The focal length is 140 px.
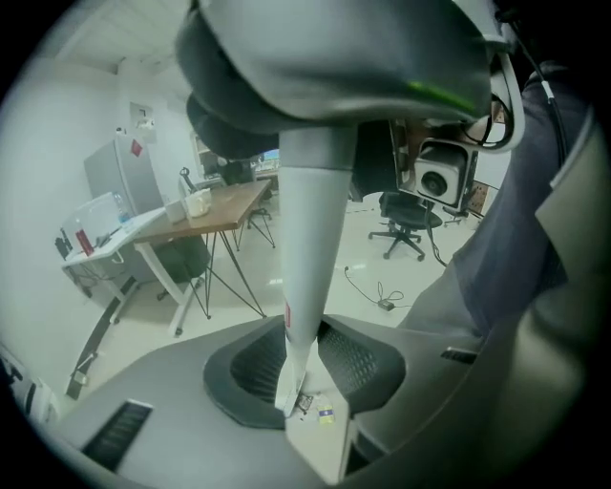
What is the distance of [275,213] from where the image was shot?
2600mm

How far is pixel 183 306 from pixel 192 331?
9.21 inches

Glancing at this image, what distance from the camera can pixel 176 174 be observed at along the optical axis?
6.379ft

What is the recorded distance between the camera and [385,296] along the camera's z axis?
0.986 metres

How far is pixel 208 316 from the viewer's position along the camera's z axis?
89.6 cm

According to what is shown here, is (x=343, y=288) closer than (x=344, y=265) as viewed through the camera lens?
Yes

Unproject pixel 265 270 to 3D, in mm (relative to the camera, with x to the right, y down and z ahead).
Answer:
(-327, 303, 1342)

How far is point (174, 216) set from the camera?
51.8 centimetres

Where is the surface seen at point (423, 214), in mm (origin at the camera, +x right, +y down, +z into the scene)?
(1199, -242, 1133)

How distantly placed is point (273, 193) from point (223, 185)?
1266 millimetres

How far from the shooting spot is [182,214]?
548 millimetres

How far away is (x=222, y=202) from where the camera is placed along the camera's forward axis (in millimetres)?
716

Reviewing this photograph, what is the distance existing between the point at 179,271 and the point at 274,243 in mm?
1086

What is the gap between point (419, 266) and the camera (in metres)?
1.186

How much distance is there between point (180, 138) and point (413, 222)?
395.3 centimetres

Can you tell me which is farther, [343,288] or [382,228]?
[382,228]

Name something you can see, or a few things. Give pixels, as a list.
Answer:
- yellow-and-blue sticker (326, 414)
- white round pole (310, 221)
- small red label (287, 318)

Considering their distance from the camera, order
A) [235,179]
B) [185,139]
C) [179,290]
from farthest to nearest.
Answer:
[185,139]
[235,179]
[179,290]
